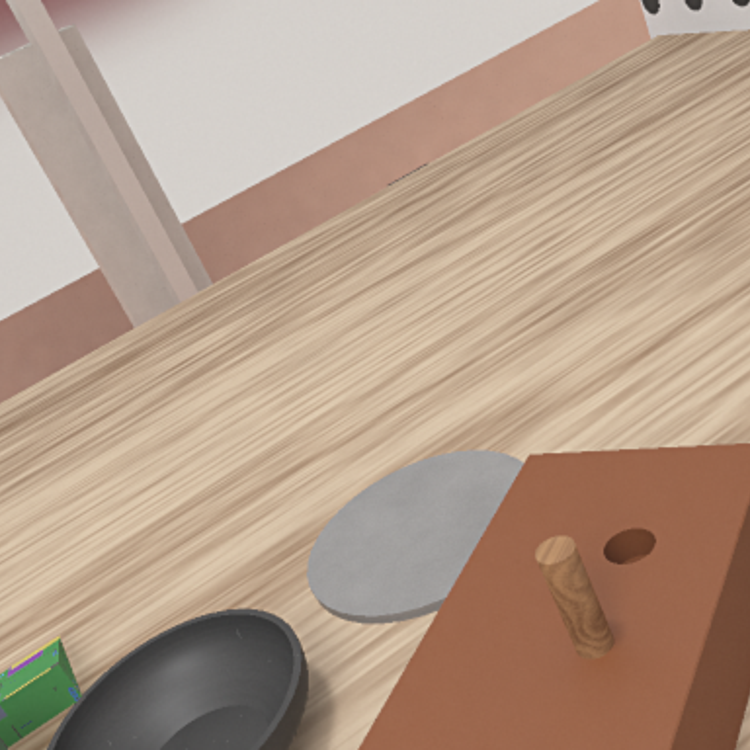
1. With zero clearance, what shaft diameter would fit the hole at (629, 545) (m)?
0.016
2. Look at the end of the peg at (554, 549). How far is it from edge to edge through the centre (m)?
0.011
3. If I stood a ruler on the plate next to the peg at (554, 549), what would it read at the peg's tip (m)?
0.033
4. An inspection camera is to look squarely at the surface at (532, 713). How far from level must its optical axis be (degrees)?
90
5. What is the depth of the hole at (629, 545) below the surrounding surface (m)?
0.011
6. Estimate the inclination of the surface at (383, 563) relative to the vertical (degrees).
90
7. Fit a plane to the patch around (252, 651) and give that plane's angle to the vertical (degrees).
40
